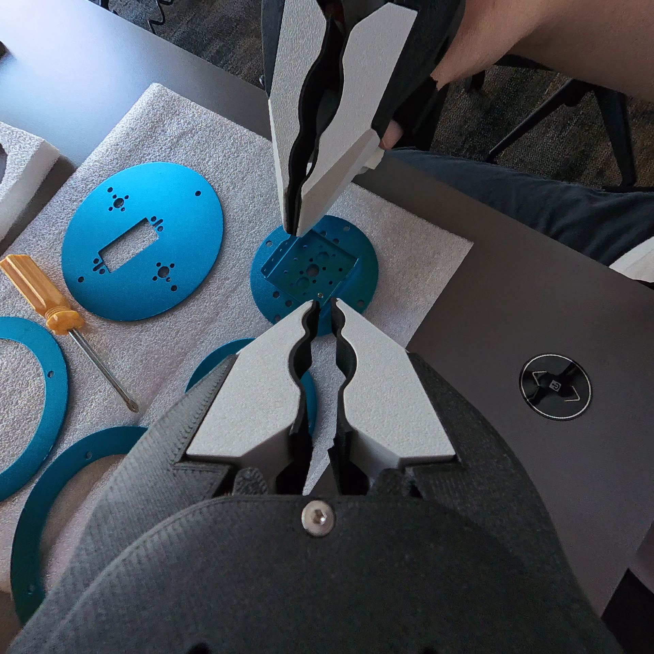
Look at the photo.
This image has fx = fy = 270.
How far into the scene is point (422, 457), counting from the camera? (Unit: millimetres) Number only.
64
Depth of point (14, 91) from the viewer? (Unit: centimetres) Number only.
24.6
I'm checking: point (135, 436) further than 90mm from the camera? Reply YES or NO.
YES.
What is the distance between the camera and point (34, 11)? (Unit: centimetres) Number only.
26.7
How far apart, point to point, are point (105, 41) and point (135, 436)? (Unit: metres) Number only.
0.343
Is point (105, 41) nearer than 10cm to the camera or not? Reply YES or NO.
NO.
